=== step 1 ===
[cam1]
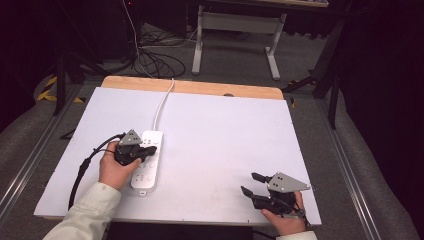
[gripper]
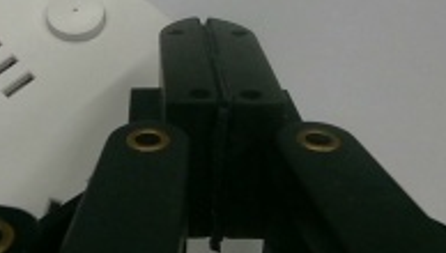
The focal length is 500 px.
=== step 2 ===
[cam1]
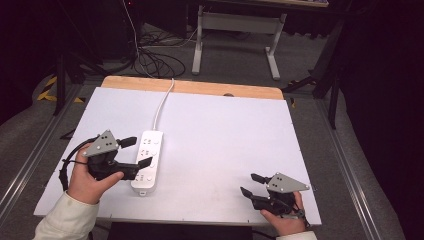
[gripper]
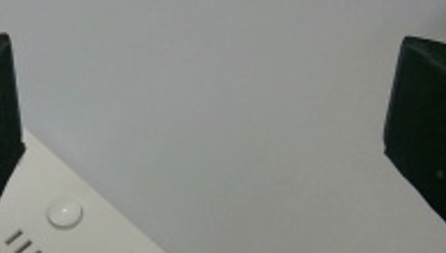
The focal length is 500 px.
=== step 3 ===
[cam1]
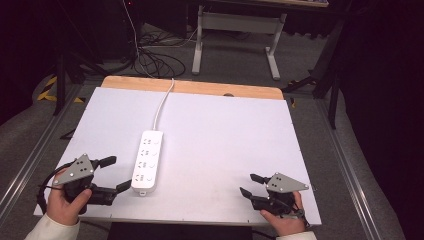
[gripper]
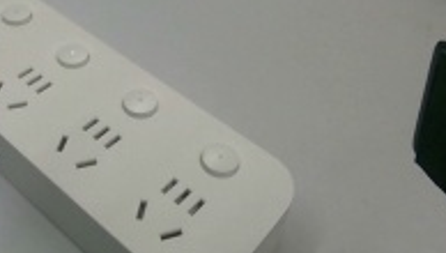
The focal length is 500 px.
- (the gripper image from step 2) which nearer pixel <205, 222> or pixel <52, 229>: Pixel <52, 229>
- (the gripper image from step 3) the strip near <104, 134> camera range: 19.6cm
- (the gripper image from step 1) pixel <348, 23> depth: 17.3cm
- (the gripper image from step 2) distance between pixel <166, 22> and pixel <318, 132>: 13.3cm
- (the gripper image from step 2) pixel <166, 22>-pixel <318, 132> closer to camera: Pixel <318, 132>
